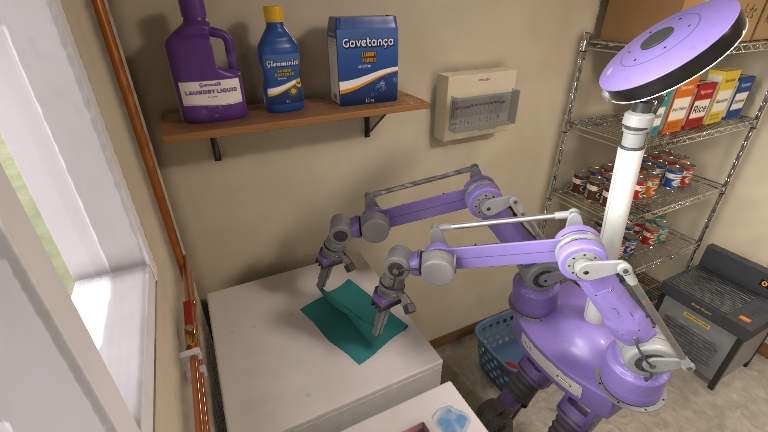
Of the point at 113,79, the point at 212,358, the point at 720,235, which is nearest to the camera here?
the point at 113,79

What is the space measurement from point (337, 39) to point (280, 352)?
2.932 ft

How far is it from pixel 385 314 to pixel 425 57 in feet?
2.95

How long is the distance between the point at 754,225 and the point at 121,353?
2772 mm

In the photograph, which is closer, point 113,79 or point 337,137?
point 113,79

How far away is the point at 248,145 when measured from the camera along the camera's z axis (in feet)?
4.08

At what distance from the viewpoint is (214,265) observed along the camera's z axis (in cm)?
137.6

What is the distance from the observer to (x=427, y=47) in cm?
137.0

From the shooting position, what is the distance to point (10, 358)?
27.9cm

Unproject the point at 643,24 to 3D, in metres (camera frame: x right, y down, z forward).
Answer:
(0.979, -0.722, 1.475)

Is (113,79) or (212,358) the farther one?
(212,358)

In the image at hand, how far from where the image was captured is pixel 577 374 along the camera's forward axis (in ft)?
3.64

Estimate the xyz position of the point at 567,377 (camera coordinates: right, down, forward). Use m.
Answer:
(0.528, 0.465, 1.126)

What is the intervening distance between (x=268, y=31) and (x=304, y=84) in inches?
9.42

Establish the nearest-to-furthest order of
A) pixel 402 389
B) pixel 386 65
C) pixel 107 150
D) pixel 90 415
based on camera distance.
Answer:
pixel 90 415 < pixel 107 150 < pixel 402 389 < pixel 386 65

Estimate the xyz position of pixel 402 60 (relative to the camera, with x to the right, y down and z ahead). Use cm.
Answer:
(6.4, -53.7, 135.0)

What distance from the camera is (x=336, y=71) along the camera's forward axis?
1.13 meters

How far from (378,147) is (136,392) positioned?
44.78 inches

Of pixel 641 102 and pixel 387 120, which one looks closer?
pixel 641 102

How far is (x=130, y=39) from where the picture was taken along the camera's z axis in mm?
995

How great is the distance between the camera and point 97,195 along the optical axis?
23.40 inches

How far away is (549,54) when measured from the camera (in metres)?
1.63

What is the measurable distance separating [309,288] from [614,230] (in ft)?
3.11
